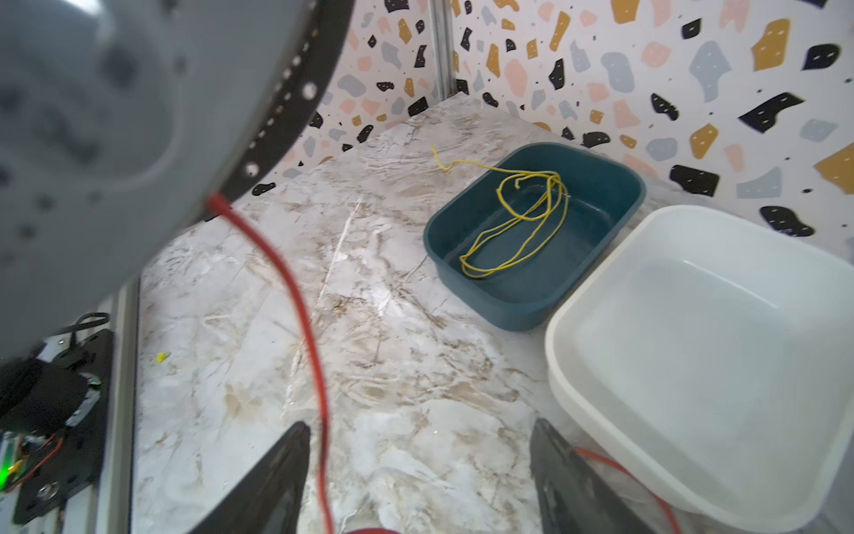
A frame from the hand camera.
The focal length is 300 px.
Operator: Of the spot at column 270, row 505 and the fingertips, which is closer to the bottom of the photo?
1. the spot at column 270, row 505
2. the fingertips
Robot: 1
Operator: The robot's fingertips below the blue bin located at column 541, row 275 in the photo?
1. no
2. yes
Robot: 2
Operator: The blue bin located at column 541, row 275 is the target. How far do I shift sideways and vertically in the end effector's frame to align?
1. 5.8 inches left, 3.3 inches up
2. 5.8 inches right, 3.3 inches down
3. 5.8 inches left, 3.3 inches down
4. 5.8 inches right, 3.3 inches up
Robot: 2
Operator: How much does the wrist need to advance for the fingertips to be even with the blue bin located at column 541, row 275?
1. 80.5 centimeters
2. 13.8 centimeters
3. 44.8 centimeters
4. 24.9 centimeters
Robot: 4
